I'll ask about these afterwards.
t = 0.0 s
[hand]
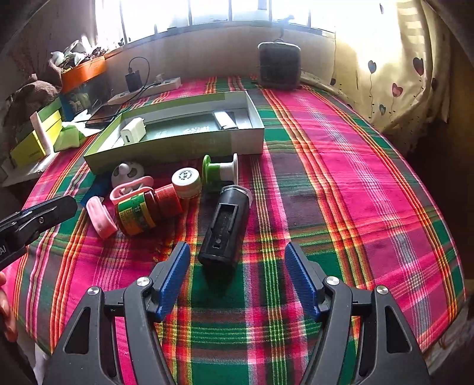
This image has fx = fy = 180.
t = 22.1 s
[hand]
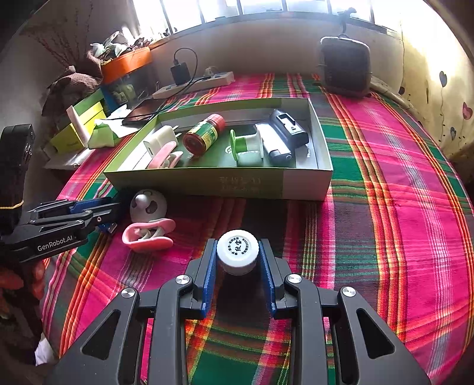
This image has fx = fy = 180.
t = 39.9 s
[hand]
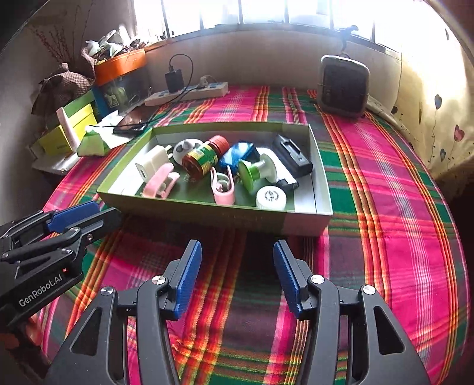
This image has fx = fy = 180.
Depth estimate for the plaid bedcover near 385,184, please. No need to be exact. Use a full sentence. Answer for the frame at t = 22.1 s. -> Seen from the camera, the plaid bedcover near 385,184 lies at a depth of 5 inches.
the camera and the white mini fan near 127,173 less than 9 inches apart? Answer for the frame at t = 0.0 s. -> yes
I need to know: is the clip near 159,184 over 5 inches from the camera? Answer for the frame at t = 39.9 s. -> yes
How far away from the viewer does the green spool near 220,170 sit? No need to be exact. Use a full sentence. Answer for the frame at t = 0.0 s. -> Along the camera's viewing axis, the green spool near 220,170 is 6 inches out.
